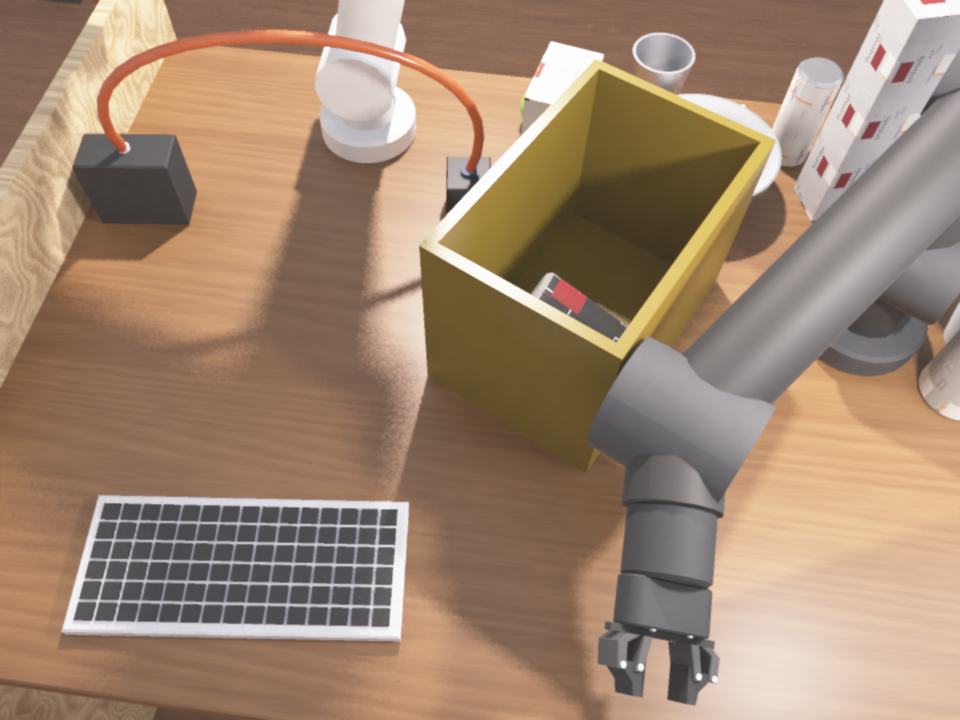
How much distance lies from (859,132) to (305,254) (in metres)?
0.637

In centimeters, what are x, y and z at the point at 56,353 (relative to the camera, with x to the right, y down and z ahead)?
(-46.1, -0.7, 91.2)

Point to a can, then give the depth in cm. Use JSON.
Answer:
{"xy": [806, 108], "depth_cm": 99.8}

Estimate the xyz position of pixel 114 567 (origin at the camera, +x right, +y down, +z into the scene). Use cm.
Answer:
(-33.7, 19.1, 77.2)

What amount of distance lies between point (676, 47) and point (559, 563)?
68.7 centimetres

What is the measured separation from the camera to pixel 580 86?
830mm

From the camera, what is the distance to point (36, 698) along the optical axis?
3.395ft

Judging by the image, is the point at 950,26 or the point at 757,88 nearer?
the point at 950,26

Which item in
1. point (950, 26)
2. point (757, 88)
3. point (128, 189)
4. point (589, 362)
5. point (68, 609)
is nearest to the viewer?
point (589, 362)

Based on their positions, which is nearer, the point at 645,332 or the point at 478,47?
the point at 645,332

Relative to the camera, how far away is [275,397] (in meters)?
0.888

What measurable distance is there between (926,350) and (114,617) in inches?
34.73

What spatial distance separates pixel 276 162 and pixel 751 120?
0.601 meters

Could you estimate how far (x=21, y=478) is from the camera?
2.737 feet

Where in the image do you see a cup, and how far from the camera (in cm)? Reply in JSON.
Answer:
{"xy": [663, 59], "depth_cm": 110.4}

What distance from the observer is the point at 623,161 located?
917 millimetres

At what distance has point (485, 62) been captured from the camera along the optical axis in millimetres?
2310

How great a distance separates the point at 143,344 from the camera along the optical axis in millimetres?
920

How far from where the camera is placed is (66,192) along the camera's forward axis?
0.968m
